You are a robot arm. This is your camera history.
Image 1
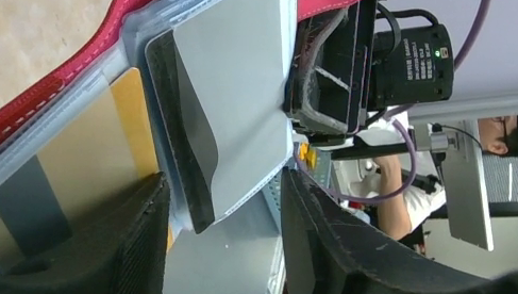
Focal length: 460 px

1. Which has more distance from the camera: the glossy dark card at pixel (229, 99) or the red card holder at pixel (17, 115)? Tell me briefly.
Probably the glossy dark card.
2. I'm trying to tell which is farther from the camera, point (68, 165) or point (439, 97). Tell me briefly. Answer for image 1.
Point (439, 97) lies farther out.
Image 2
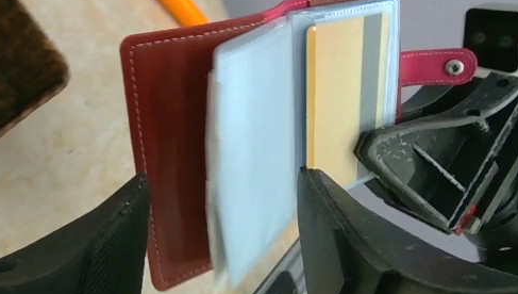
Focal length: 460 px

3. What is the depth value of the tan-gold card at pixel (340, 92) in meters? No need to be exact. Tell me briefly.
About 0.22 metres.
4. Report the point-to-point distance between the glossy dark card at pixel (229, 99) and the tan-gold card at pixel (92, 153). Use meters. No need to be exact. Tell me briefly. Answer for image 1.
~0.05 metres
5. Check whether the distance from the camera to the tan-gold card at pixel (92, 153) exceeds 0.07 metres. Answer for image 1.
yes
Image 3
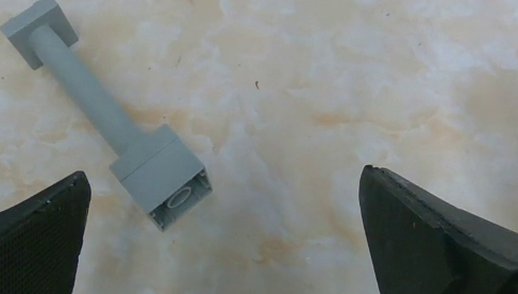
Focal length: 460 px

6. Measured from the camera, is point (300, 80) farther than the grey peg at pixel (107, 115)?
yes
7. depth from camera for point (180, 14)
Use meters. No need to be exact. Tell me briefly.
Somewhere near 0.27 metres.
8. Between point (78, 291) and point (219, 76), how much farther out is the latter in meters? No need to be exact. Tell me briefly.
Something like 0.04 metres.
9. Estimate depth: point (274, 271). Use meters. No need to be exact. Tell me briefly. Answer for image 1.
Roughly 0.93 metres from the viewpoint.
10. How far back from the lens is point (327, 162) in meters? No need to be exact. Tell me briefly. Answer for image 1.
The camera is 1.07 metres from point (327, 162).
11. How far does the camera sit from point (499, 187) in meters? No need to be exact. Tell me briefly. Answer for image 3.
Somewhere near 0.22 metres.
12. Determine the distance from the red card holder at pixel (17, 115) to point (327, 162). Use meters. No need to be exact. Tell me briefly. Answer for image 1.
Straight line: 1.00 metres.
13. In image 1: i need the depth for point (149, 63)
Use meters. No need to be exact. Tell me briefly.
Its depth is about 0.12 metres.
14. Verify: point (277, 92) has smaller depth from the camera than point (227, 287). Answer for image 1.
yes
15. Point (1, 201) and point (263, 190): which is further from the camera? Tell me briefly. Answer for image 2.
It would be point (1, 201).
